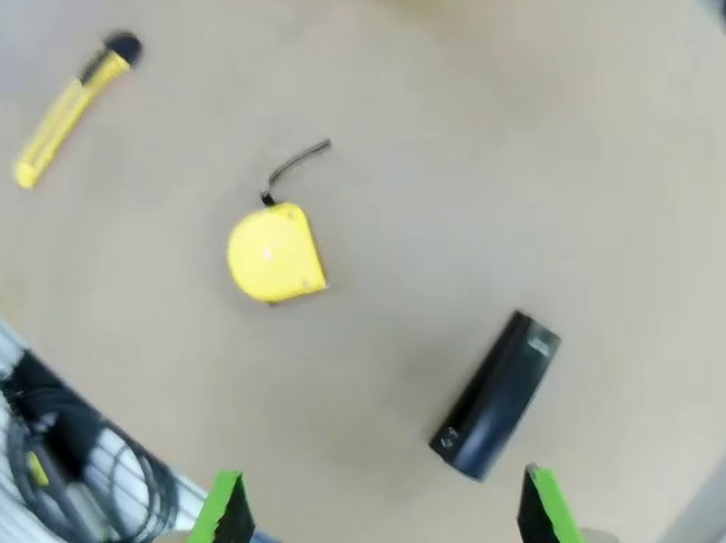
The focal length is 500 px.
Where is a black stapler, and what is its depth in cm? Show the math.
Location: (494, 393)
Opposite edges: (452, 467), (542, 328)
Apparent span = sqrt((542 - 452)**2 + (467 - 328)**2) = 166 px
Physical span ~ 11.1 cm
Depth = focal length * physical span / apparent span = 500 * 11.1 / 166 = 33.4 cm
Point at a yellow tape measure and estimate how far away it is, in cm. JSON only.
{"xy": [273, 253], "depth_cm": 31.9}
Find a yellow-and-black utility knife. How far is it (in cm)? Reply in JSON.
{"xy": [71, 108], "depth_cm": 30.7}
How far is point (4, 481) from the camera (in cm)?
50.8
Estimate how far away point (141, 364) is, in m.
0.348
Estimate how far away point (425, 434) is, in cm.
36.4
